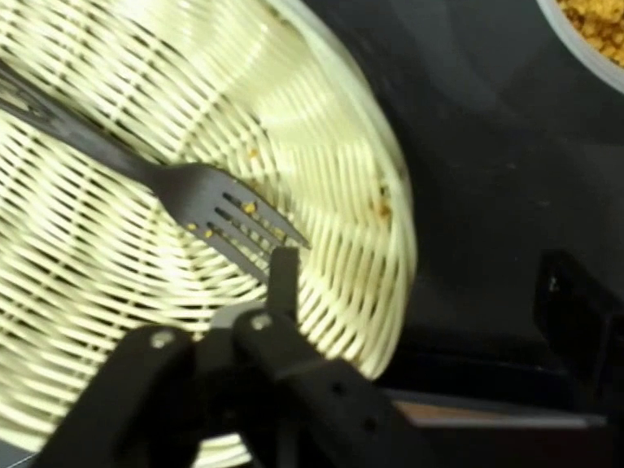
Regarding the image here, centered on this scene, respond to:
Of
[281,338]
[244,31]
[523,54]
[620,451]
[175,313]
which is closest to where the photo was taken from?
[620,451]

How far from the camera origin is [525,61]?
19.3 centimetres

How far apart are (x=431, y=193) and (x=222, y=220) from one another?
76 mm

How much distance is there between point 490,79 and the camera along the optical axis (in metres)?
0.196

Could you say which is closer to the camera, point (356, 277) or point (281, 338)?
point (281, 338)

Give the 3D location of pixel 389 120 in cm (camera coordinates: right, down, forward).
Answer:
(2.7, -3.9, 20.5)

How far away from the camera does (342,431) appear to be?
84mm

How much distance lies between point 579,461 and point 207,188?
15.7cm

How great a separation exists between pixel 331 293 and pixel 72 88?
11.9 cm

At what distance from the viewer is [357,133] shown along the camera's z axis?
0.164 meters

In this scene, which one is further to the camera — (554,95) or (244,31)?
(554,95)

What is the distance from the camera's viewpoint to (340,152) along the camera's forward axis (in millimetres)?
180

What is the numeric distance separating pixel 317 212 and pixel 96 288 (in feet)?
0.302

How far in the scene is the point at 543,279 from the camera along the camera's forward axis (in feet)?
0.537

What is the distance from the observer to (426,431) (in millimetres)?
89

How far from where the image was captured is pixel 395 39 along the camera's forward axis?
196 millimetres

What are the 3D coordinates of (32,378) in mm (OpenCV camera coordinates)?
(-97, 50, 208)
